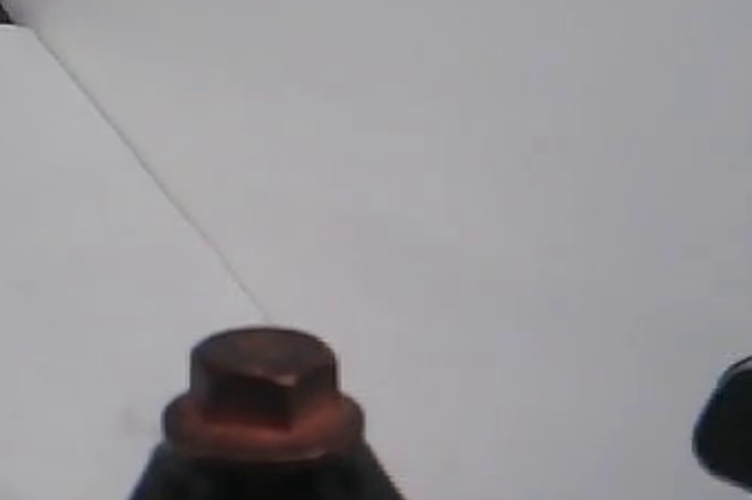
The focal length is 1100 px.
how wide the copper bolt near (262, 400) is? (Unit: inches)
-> 0.6 in
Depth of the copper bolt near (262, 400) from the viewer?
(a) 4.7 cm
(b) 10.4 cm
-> b
